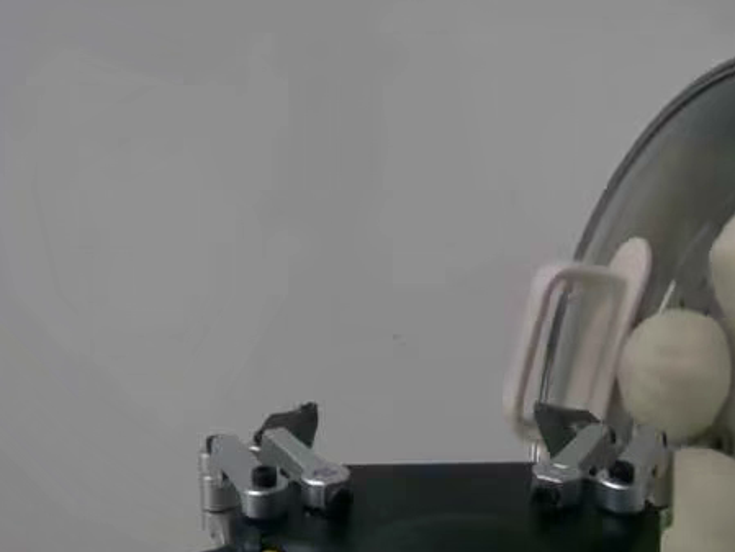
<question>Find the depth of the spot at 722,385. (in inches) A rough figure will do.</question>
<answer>11 inches.</answer>
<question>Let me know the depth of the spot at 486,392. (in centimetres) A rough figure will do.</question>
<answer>Maybe 56 centimetres.</answer>
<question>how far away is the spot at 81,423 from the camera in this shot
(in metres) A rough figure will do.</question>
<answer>It's roughly 0.58 metres from the lens.</answer>
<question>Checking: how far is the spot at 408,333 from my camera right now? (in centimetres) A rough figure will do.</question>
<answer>Looks like 56 centimetres.</answer>
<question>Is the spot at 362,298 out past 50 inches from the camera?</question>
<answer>No.</answer>
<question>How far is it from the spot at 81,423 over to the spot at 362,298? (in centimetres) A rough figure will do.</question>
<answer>About 33 centimetres, straight-line.</answer>
